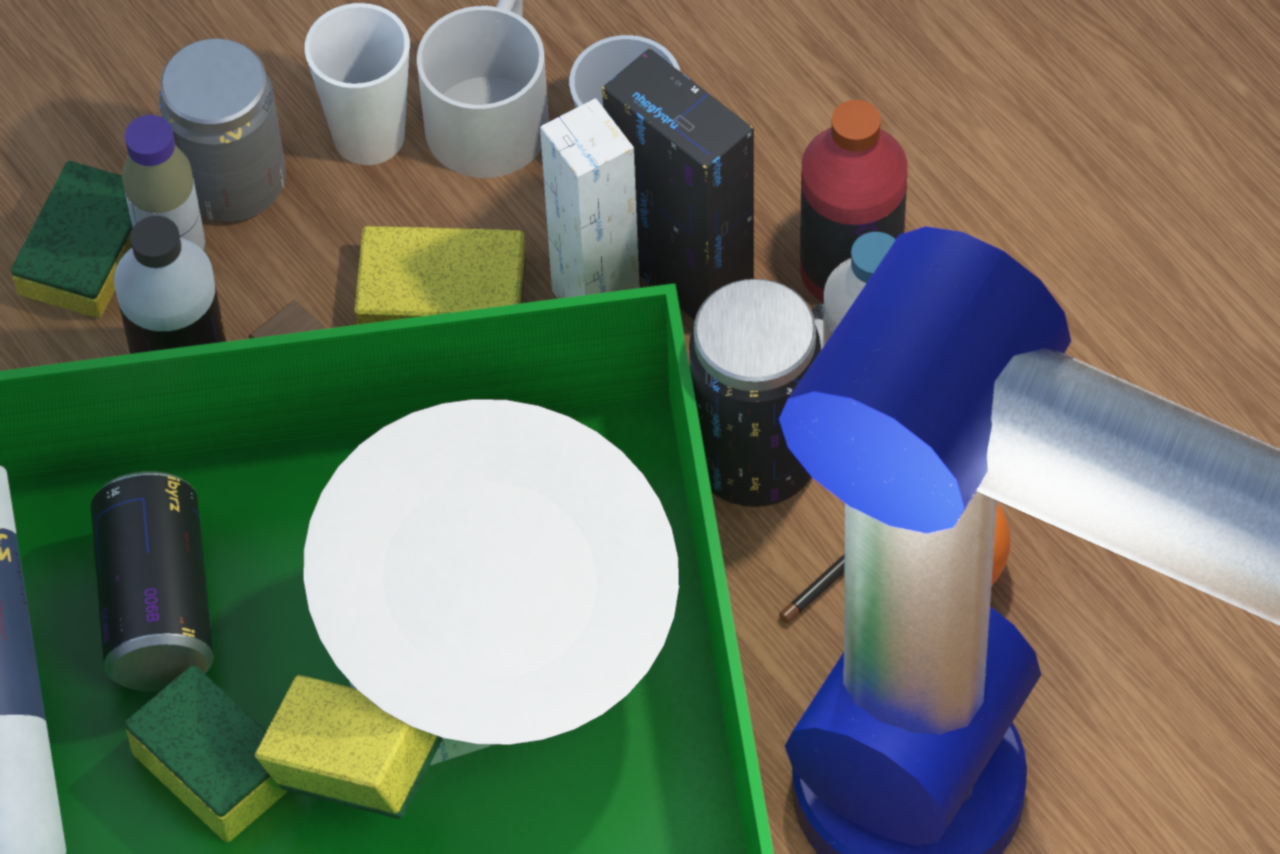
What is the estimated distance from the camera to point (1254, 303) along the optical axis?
108.33 inches

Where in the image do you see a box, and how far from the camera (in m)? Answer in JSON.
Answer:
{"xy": [589, 203], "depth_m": 2.624}

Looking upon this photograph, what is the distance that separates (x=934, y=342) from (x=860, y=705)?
355 millimetres

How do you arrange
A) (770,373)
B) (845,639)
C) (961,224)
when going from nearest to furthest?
1. (845,639)
2. (770,373)
3. (961,224)

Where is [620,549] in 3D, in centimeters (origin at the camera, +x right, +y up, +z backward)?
(-1.2, -7.3, -255.7)

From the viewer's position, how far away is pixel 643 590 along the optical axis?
2.54m

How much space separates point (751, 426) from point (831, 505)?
11.3 cm

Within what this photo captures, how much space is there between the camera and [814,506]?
268.0cm

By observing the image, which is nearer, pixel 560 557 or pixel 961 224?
pixel 560 557

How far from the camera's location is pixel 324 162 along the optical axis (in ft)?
9.27

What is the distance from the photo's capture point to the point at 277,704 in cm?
261.2

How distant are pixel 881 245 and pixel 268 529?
424mm

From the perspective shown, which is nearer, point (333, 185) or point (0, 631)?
point (0, 631)

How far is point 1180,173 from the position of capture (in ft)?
9.21

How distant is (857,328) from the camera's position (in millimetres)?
2153

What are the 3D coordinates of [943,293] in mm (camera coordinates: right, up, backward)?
(152, 67, -2151)

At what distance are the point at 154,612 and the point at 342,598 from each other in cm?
12.7

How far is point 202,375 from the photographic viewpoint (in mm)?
2627
